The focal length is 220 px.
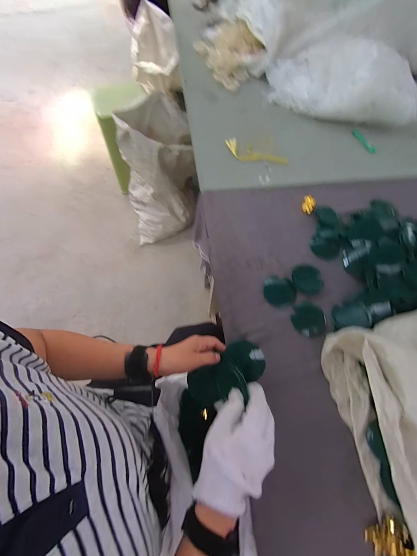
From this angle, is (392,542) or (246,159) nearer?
(392,542)

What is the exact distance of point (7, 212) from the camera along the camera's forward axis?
148.3 centimetres

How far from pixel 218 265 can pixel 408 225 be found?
45.8 centimetres

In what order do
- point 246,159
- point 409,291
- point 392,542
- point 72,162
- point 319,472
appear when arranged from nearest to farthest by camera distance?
point 392,542 < point 319,472 < point 409,291 < point 246,159 < point 72,162

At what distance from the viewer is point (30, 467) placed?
0.185 meters

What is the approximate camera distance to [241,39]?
2.954 ft

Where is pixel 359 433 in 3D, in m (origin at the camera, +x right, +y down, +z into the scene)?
(0.267, 0.276, 0.394)

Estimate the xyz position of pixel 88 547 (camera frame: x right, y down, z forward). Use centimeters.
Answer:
(-10.3, 23.3, 19.2)

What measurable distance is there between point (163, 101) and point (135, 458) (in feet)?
3.939

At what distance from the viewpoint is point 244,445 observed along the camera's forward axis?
27.9cm

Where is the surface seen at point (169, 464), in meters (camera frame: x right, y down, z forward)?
(-0.073, 0.349, 0.416)

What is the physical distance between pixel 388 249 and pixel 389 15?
1.033 meters

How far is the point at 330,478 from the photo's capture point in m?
0.416

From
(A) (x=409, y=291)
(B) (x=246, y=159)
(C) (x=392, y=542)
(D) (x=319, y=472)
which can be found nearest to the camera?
(C) (x=392, y=542)

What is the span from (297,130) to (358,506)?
3.537ft

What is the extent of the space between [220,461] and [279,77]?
3.713 ft

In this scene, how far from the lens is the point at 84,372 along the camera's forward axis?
36.6 centimetres

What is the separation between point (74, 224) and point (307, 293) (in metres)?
1.537

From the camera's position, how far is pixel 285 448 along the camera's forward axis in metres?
0.471

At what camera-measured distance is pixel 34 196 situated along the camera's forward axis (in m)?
1.518

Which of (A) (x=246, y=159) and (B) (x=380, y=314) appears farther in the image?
(A) (x=246, y=159)

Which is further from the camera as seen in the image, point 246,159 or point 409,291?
point 246,159

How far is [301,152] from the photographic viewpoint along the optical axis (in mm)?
896
